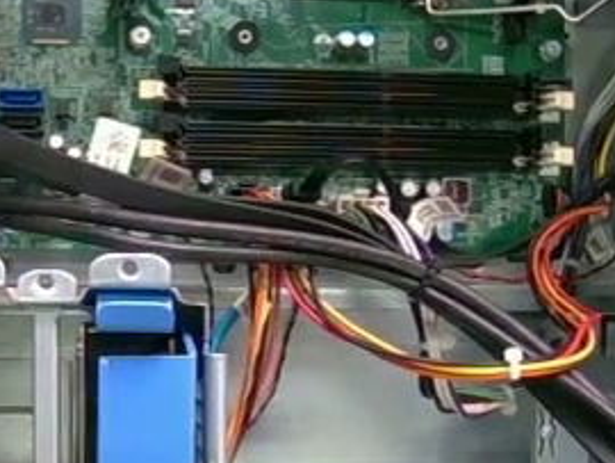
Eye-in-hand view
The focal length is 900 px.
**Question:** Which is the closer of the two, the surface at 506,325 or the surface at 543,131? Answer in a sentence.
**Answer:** It looks like the surface at 506,325 is nearer.

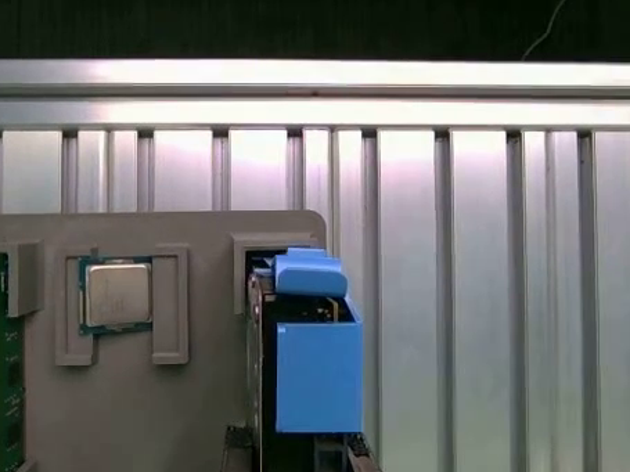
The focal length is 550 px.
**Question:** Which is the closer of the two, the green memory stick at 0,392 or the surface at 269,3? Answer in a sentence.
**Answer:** It looks like the green memory stick at 0,392 is nearer.

